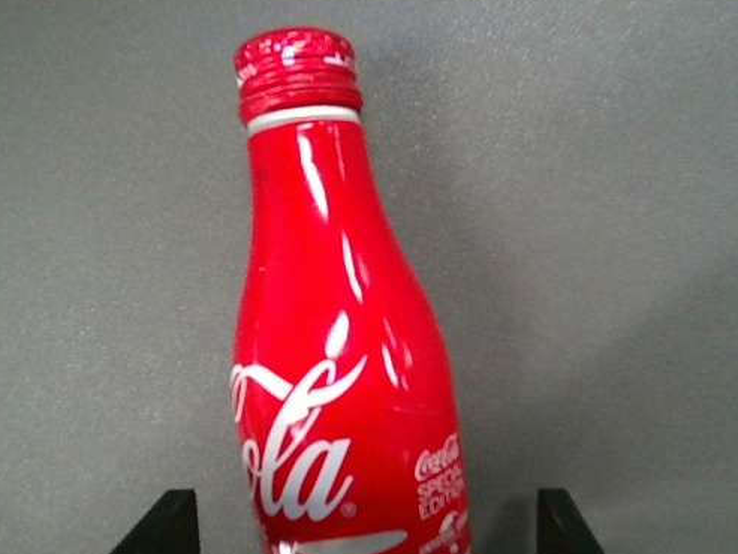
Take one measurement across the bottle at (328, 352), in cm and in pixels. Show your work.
Actual size ≈ 4.6 cm
Edge pixels: (233, 366), (440, 336)
Size in pixels = √((440 - 233)² + (366 - 336)²) = 209 px
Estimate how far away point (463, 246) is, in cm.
16.1
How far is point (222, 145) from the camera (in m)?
0.16
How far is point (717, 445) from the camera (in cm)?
15.9
